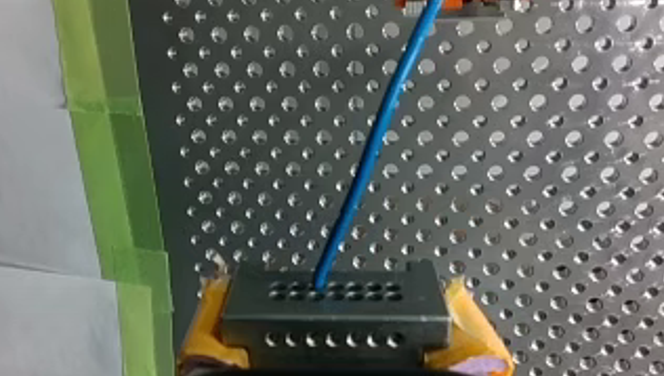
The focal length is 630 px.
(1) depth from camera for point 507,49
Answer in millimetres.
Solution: 343 mm
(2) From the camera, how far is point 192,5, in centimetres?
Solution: 36.9 cm
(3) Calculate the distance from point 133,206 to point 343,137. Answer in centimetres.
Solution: 15.1 cm
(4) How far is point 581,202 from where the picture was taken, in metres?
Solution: 0.360 m
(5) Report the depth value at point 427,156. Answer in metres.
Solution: 0.369 m
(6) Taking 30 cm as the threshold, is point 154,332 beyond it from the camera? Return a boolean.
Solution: True
